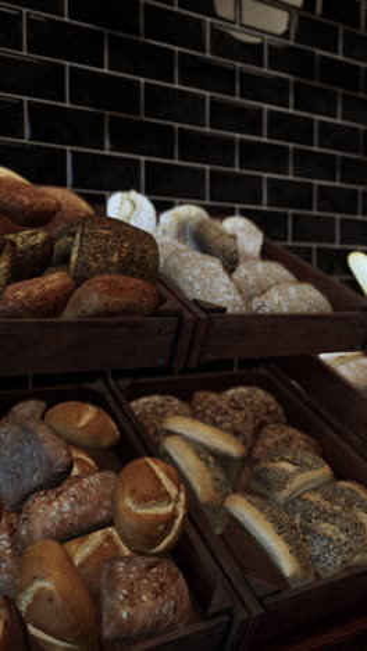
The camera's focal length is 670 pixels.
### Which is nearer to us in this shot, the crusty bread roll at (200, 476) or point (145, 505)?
point (145, 505)

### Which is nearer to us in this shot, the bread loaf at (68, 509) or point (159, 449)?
the bread loaf at (68, 509)

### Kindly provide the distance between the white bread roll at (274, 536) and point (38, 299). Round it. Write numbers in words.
thirty-two centimetres

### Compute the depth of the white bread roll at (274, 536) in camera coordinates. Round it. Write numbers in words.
sixty-six centimetres

